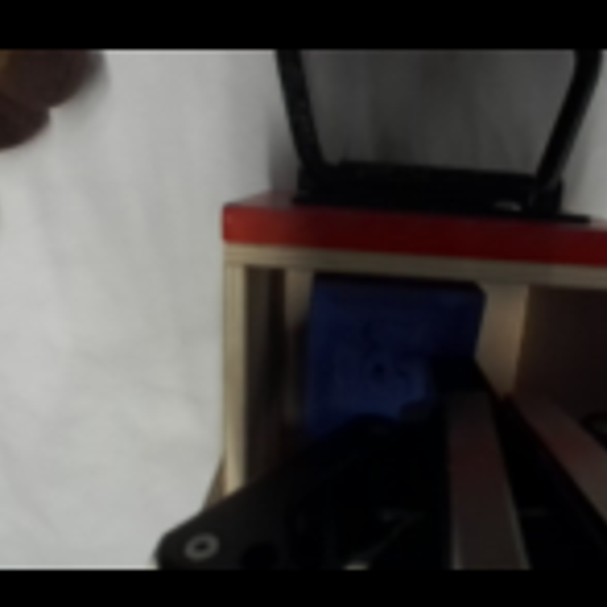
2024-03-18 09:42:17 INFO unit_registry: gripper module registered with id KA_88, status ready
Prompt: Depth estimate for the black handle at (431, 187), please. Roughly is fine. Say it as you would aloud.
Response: Fifteen centimetres

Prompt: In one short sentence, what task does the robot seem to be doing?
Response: The gripper seems to be reaching toward a blue block-like object in a wooden compartment.

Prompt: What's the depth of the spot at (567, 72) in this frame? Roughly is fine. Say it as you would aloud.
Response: Eighteen centimetres

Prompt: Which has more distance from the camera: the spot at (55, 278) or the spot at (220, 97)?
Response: The spot at (55, 278)

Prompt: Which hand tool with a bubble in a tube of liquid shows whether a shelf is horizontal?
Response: A spirit level

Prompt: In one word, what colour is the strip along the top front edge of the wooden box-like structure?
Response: Red

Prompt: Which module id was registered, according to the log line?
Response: KA_88

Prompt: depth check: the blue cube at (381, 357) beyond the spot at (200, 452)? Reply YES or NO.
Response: NO

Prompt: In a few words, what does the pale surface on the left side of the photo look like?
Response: White, slightly wrinkled cloth

